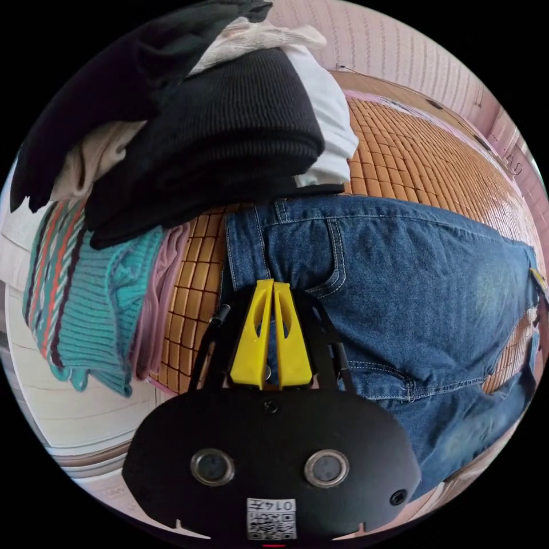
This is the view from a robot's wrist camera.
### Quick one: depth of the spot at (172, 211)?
19.9 centimetres

